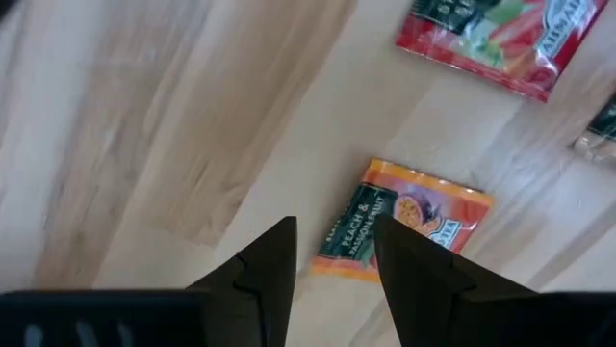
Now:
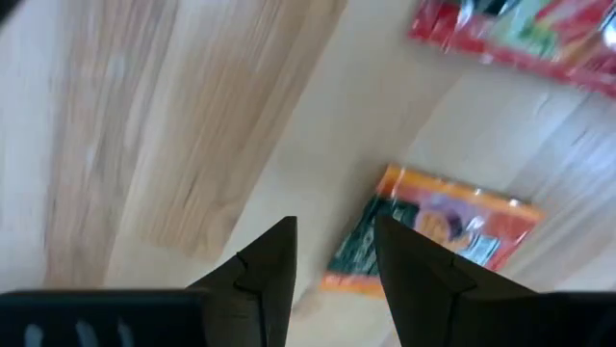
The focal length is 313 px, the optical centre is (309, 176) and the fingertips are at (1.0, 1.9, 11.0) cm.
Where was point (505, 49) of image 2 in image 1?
[468, 61]
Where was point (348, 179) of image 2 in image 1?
[339, 169]
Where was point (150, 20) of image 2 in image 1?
[183, 19]
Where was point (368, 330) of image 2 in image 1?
[352, 312]
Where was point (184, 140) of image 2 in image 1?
[200, 127]
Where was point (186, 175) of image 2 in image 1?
[197, 161]
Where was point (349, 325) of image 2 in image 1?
[336, 308]
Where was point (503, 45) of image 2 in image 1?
[466, 58]
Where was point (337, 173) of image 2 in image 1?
[330, 164]
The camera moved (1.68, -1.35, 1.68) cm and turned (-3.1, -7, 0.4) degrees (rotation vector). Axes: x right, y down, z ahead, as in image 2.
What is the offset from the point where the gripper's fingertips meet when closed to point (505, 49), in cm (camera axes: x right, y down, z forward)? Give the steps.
Same point in image 1: (468, 61)
Lens distortion: small
Without the rotation = (468, 61) rotated by (3.1, 7, -0.4) degrees = (523, 30)
Shift in y = 30 - 49 = -19 px
Pixels from centre = 30 - 176 = -146 px
Depth = (focal length · move down - pixels from centre · move ahead) / shift = (313 · (-1.35) - (-146) · 1.68) / (-19) = (-422.55 - (-245.28)) / (-19) = -177.27 / (-19) = 9.3 cm
Right of the camera = (x - centre x) · depth / focal length = (505 - 309) · 9.3 / 313 = 5.8 cm
Down from the camera = (y - centre y) · depth / focal length = (49 - 176) · 9.3 / 313 = -3.8 cm
Offset = (right, down, depth) - fingertips = (5.8, -3.8, 9.3) - (1.0, 1.9, 11.0) = (4.8, -5.7, -1.7) cm
Between the fingers? no
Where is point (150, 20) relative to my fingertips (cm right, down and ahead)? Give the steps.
Same point in image 1: (183, 19)
Lens distortion: small
Without the rotation = (183, 19) rotated by (3.1, 7, -0.4) degrees = (222, 5)
Shift in x = 222 - 150 = 72 px
Pixels from centre = 222 - 309 = -87 px
Depth = (focal length · move right - pixels from centre · move ahead) / shift = (313 · 1.68 - (-87) · 1.68) / 72 = (525.84 - (-146.16)) / 72 = 672 / 72 = 9.3 cm
Right of the camera = (x - centre x) · depth / focal length = (150 - 309) · 9.3 / 313 = -4.7 cm
Down from the camera = (y - centre y) · depth / focal length = (20 - 176) · 9.3 / 313 = -4.6 cm
Offset = (right, down, depth) - fingertips = (-4.7, -4.6, 9.3) - (1.0, 1.9, 11.0) = (-5.7, -6.5, -1.7) cm
Between the fingers? no
